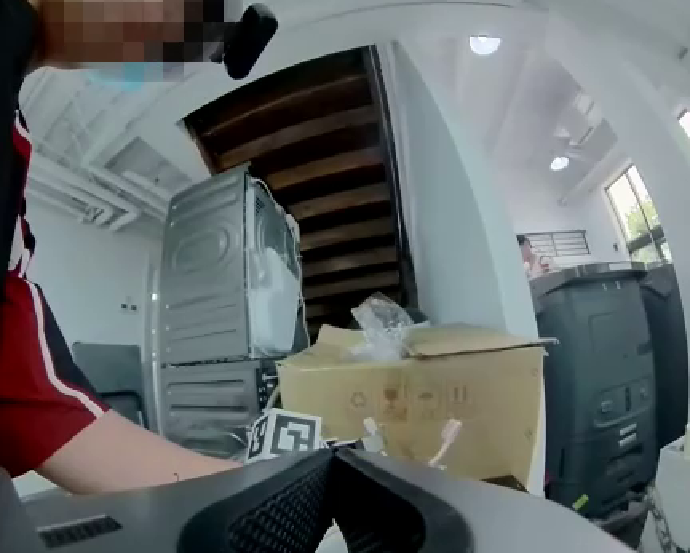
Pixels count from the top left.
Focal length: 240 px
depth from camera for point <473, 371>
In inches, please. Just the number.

14.1

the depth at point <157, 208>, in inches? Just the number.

73.1

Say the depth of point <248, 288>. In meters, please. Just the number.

0.851

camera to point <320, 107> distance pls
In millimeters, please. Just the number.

1498

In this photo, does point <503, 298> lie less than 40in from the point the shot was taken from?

yes

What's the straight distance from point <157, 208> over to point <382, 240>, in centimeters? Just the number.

202.2

